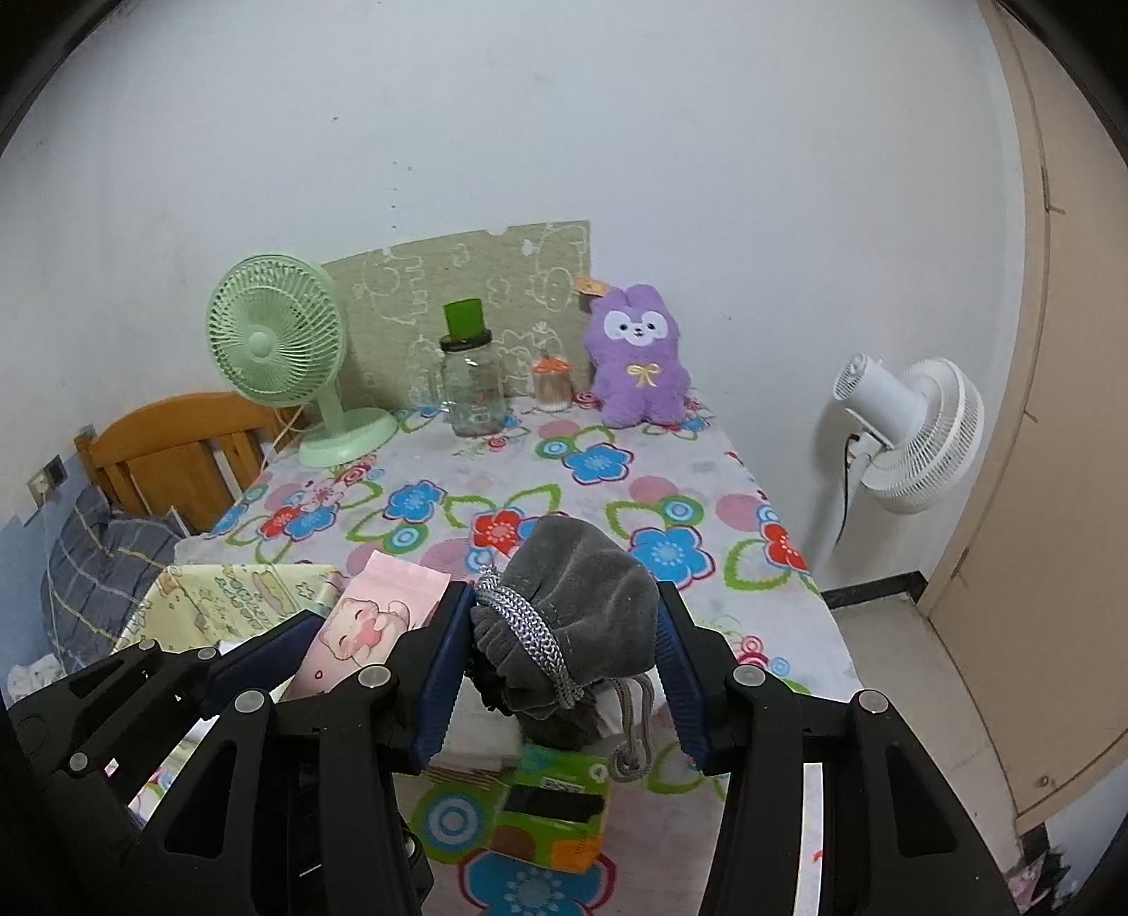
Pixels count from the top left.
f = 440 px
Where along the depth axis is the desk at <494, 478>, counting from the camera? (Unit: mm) approximately 513 millimetres
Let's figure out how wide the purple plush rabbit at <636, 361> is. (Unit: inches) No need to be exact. approximately 5 inches
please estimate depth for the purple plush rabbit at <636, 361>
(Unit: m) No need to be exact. approximately 0.57 metres
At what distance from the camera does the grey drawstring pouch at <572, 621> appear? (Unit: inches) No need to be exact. approximately 4 inches
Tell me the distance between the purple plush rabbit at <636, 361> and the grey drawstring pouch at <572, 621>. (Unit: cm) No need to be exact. approximately 51 centimetres
